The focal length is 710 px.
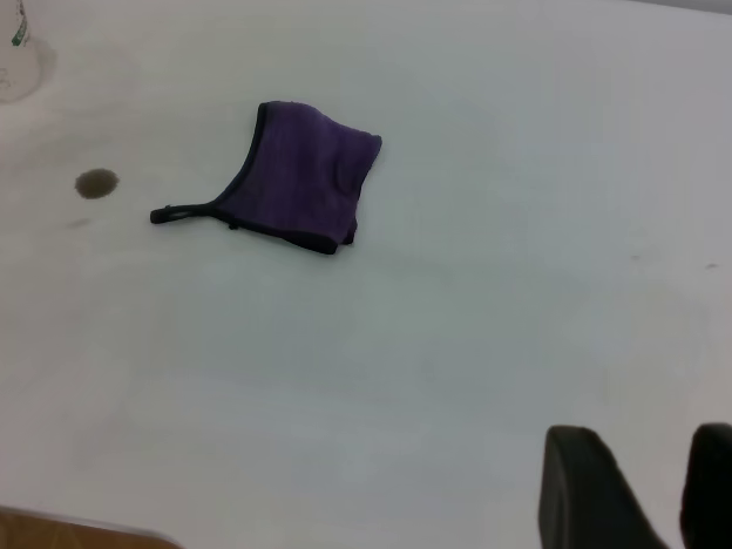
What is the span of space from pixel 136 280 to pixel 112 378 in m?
0.08

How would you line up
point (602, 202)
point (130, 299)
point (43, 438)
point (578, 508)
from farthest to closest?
point (602, 202), point (130, 299), point (43, 438), point (578, 508)

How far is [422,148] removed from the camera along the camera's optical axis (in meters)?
0.62

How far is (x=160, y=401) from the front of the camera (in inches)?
19.18

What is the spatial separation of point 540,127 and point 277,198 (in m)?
0.24

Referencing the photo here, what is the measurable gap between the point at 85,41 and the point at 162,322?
313 millimetres

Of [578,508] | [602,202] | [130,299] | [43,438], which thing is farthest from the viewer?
[602,202]

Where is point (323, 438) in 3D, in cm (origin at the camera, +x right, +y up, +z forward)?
(-2.9, -11.0, 47.8)

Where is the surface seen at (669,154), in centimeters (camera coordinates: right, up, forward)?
(26.1, 10.4, 62.3)

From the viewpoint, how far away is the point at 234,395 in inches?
19.34

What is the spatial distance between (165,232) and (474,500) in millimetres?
305

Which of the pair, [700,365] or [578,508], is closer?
[578,508]

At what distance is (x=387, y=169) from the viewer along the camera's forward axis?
0.60 meters

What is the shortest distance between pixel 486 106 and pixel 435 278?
0.626 ft

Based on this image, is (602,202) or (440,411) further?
(602,202)

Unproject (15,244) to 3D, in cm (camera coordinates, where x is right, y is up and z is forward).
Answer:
(-26.8, 2.3, 54.9)

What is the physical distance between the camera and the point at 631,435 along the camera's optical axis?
0.49 meters

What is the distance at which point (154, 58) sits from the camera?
661 millimetres

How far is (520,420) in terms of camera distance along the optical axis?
0.49 metres

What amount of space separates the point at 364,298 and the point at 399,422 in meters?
0.10

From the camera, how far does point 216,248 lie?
55.4cm

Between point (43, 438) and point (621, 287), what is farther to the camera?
point (621, 287)

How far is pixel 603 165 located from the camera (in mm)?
613
